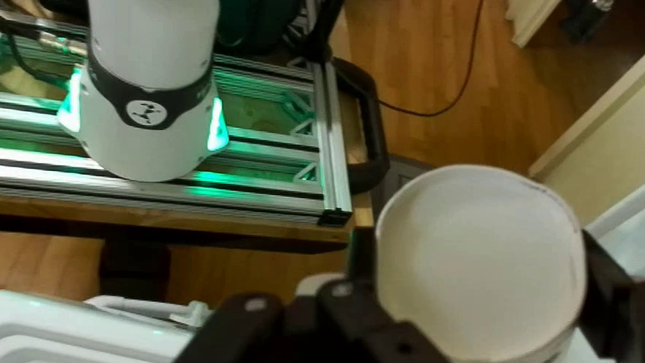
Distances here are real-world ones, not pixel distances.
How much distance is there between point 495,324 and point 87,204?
23.40 inches

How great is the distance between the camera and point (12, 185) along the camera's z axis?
60.8cm

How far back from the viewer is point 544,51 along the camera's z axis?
9.537ft

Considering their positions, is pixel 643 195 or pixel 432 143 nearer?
pixel 643 195

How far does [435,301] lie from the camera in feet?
0.47

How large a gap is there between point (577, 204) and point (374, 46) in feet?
3.71

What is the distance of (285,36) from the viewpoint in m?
0.84

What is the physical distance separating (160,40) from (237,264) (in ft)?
4.01

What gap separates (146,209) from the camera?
65.2 cm

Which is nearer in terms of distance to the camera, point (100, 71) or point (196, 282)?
point (100, 71)

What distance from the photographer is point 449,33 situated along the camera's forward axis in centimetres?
272.9

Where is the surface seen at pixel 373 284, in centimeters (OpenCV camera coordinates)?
(1.2, 2.5, 12.9)

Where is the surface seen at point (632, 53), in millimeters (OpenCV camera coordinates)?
(1896, -783, 3188)

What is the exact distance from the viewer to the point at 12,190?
609mm

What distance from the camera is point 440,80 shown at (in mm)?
2480

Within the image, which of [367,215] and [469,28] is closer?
[367,215]

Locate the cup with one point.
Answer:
[480, 261]

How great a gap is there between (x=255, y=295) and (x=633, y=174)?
1911 mm
